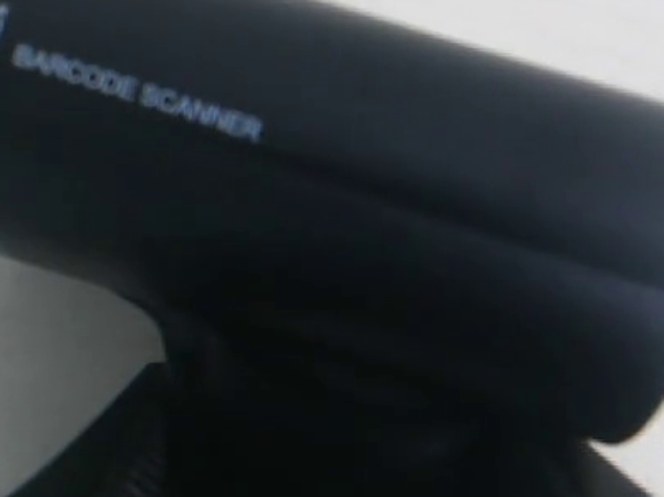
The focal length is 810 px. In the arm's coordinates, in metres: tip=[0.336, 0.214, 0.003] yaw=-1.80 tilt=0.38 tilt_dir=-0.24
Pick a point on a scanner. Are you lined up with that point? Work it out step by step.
Scanner: pixel (295, 197)
Spot straight below the gripper: (322, 413)
Offset right in the picture ~ -0.004 m
Offset up in the picture ~ 0.031 m
Picture right, in the arm's axes = (cos(yaw), sin(yaw)) = (cos(-1.80), sin(-1.80)) = (-0.227, -0.974)
Picture up, in the arm's axes = (-sin(yaw), cos(yaw)) = (0.974, -0.227)
Move = offset right * picture right + offset up * picture up = -0.004 * (-0.227, -0.974) + 0.031 * (0.974, -0.227) = (0.031, -0.003) m
New position = tip + move = (0.336, 0.214) + (0.031, -0.003) = (0.367, 0.211) m
Distance to move = sqrt(0.031**2 + (-0.003)**2) = 0.031 m
Lined up (within 0.02 m)? 0.031 >= 0.02, so no
